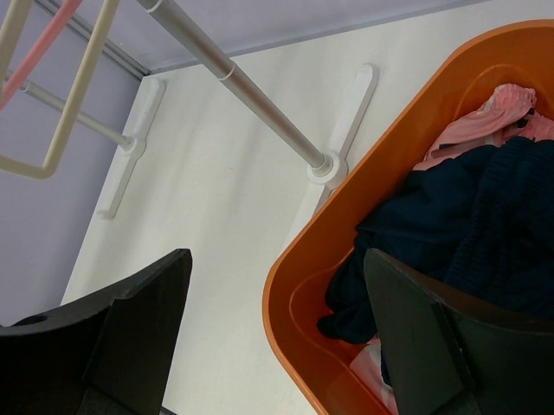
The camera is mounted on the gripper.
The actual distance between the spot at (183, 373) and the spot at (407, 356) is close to 54.1 cm.
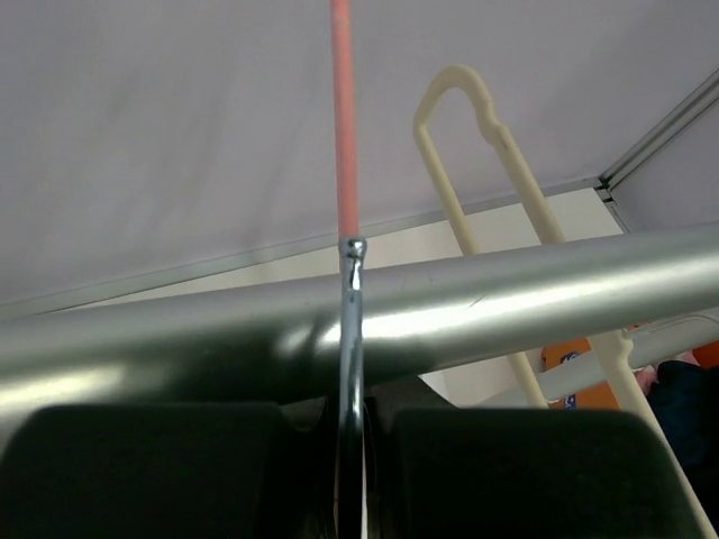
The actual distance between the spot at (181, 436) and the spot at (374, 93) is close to 44.1 cm.
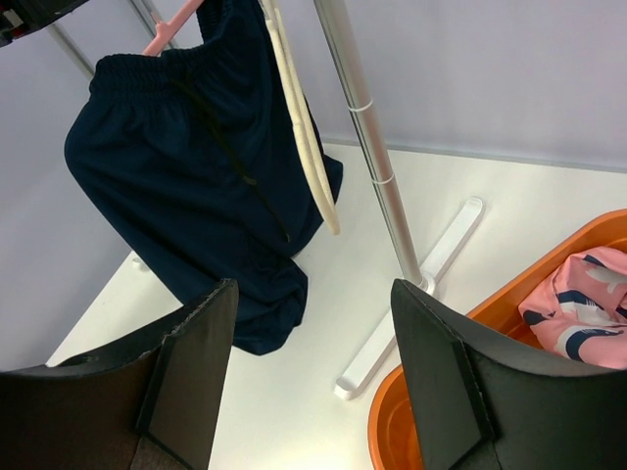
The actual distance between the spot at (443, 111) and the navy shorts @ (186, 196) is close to 47.2 cm.
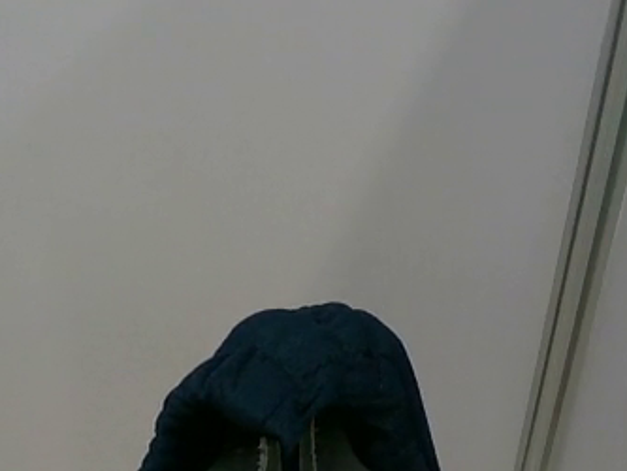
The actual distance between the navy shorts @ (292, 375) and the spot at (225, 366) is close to 1.2 cm.
